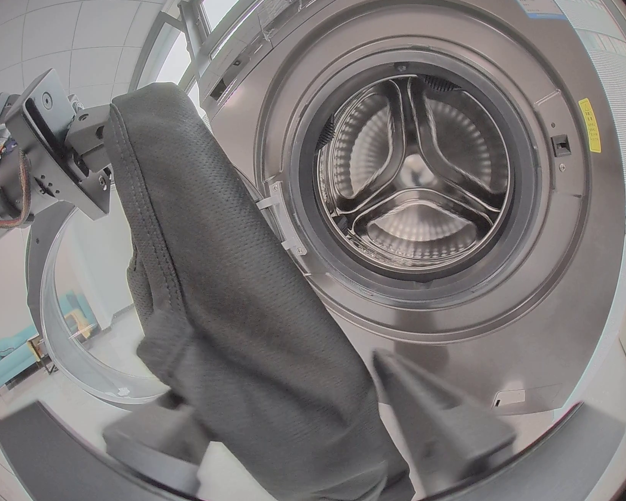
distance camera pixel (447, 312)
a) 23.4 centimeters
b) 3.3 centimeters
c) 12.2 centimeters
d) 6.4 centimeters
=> a) 23.4 centimeters
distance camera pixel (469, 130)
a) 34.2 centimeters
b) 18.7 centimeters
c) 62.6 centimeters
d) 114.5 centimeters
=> a) 34.2 centimeters
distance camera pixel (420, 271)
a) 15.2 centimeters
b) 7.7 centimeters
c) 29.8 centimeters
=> c) 29.8 centimeters
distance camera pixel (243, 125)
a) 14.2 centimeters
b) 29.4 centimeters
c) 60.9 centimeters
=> b) 29.4 centimeters
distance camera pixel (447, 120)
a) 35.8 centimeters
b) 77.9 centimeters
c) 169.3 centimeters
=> a) 35.8 centimeters
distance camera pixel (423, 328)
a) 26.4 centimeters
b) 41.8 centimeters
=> a) 26.4 centimeters
